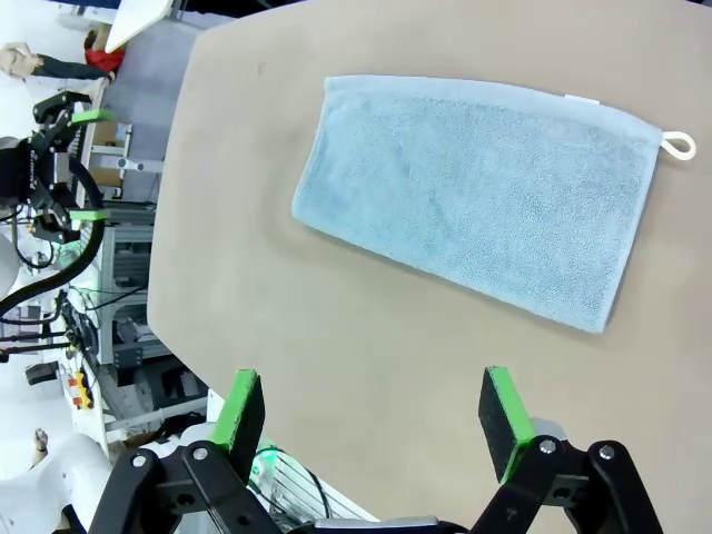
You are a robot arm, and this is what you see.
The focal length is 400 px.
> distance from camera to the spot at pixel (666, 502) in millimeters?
Approximately 228 millimetres.
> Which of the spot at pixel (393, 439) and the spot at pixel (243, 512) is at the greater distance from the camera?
The spot at pixel (393, 439).
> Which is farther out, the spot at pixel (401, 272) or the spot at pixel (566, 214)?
The spot at pixel (401, 272).
